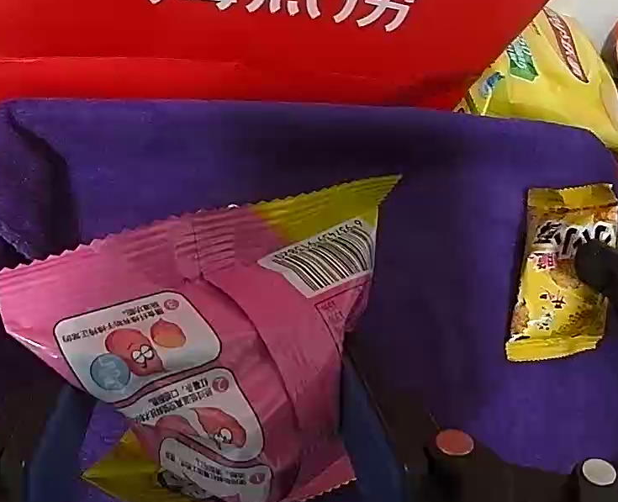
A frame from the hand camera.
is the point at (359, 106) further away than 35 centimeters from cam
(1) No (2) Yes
1

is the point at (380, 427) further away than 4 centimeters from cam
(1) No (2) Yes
2

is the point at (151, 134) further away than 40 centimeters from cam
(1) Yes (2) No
2

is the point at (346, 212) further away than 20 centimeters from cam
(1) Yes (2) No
2

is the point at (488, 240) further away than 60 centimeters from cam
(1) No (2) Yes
1

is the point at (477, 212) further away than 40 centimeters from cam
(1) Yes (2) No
2

